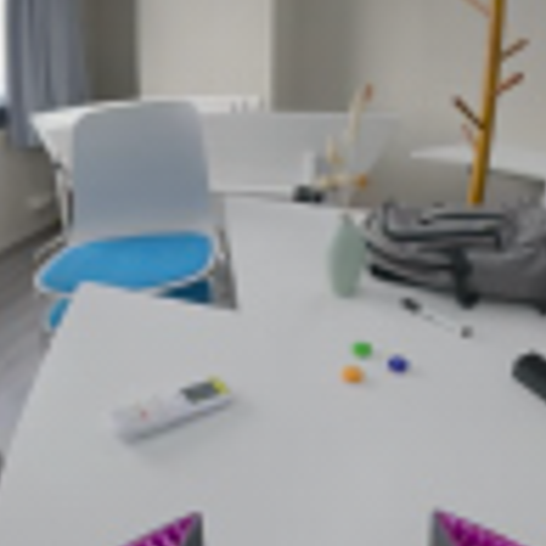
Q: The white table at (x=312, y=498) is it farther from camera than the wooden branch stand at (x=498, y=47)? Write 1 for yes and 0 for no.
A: 0
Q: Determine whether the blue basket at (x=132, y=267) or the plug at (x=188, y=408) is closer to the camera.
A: plug
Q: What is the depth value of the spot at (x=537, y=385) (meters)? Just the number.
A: 0.64
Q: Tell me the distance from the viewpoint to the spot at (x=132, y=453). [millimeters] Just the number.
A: 556
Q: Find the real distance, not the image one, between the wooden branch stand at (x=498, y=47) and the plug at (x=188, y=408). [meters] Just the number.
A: 1.28
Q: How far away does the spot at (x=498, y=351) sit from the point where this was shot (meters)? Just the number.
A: 0.76
